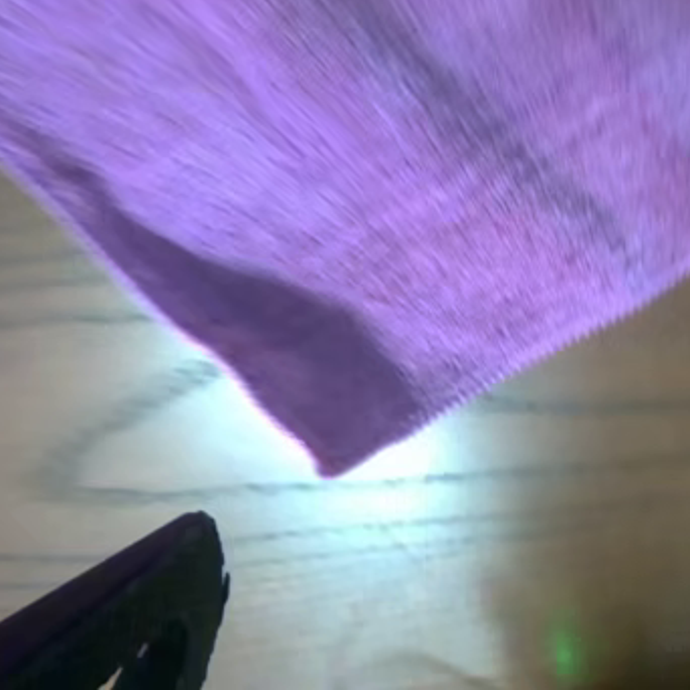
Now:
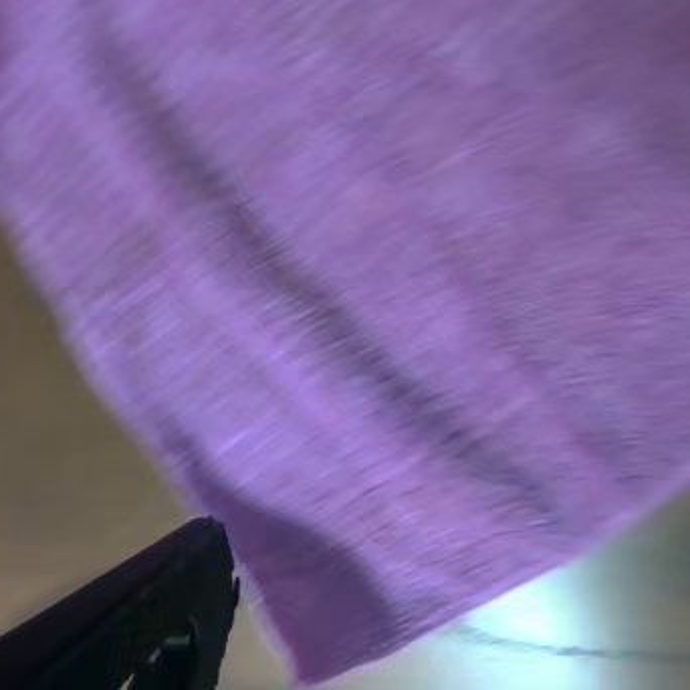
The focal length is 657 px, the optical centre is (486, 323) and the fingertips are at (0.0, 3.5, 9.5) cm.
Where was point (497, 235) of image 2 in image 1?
out of view
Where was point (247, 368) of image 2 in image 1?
[179, 50]
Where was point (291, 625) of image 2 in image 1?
[289, 410]
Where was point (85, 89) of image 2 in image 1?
out of view
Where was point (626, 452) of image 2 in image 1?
out of view
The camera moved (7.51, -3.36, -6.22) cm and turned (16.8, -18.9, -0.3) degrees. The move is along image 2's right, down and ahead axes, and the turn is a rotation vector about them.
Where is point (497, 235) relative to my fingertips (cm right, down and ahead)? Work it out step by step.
Match in image 1: out of view, so can't triangulate
Depth by eye: about 21.8 cm
Right of the camera = (x - centre x) * depth / focal length = (497 - 486) * 21.8 / 657 = 0.4 cm
Down from the camera = (y - centre y) * depth / focal length = (235 - 323) * 21.8 / 657 = -2.9 cm
Offset = (right, down, depth) - fingertips = (0.4, -2.9, 21.8) - (0.0, 3.5, 9.5) = (0.4, -6.4, 12.3) cm
Between the fingers? no
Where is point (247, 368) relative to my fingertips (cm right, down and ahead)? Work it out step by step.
Match in image 1: (179, 50)
Lens distortion: small
Corrected for the turn = (179, 50) rotated by (-16.8, 18.9, 0.3) degrees = (429, 271)
Parallax in x = 429 - 247 = 182 px
Pixels from centre = 429 - 486 = -57 px
Depth = (focal length * move right - pixels from centre * move ahead) / parallax = (657 * 7.51 - (-57) * (-6.22)) / 182 = (4934.07 - 354.54) / 182 = 4579.53 / 182 = 25.2 cm
Right of the camera = (x - centre x) * depth / focal length = (247 - 486) * 25.2 / 657 = -9.2 cm
Down from the camera = (y - centre y) * depth / focal length = (368 - 323) * 25.2 / 657 = 1.7 cm
Offset = (right, down, depth) - fingertips = (-9.2, 1.7, 25.2) - (0.0, 3.5, 9.5) = (-9.2, -1.8, 15.7) cm
Between the fingers? no
